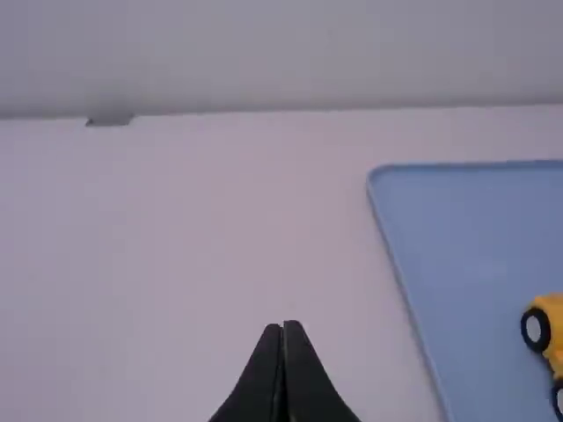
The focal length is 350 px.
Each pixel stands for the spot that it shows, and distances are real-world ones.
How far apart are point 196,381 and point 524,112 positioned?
58.5 centimetres

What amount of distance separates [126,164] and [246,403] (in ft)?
1.40

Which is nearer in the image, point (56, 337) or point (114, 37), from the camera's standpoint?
point (56, 337)

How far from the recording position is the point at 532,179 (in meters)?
0.39

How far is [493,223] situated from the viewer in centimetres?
33.8

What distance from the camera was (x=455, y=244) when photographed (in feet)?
1.04

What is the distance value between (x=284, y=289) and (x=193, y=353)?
86mm

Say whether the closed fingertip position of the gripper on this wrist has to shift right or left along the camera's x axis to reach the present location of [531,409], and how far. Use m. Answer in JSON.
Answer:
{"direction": "right", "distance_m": 0.156}

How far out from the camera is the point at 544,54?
509 millimetres

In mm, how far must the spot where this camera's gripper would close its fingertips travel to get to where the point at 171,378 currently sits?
178

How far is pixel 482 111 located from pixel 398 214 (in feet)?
1.01

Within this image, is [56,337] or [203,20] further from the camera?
[203,20]

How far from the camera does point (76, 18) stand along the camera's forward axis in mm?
457

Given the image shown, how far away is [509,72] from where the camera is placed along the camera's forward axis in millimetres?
524

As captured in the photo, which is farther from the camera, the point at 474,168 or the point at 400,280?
the point at 474,168

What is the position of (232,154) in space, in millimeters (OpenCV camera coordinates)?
(-64, -78, 441)

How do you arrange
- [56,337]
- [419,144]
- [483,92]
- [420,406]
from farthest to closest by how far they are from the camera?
[483,92] > [419,144] > [56,337] > [420,406]

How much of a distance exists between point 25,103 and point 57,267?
37.1 centimetres

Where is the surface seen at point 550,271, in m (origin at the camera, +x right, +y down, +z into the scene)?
(0.230, 0.048, 0.294)

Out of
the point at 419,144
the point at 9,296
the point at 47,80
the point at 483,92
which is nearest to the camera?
the point at 9,296

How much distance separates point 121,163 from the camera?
42.8cm

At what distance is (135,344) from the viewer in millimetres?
254

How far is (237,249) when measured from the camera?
1.055ft

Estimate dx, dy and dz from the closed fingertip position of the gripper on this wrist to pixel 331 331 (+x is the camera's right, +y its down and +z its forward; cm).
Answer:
(3.6, 5.3, 16.5)

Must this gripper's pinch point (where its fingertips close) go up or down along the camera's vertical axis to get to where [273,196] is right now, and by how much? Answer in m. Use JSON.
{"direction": "up", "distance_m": 0.055}

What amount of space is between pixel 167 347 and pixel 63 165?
301 mm

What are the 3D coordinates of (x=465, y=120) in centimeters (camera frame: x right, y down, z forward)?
(27.0, -14.1, 50.5)
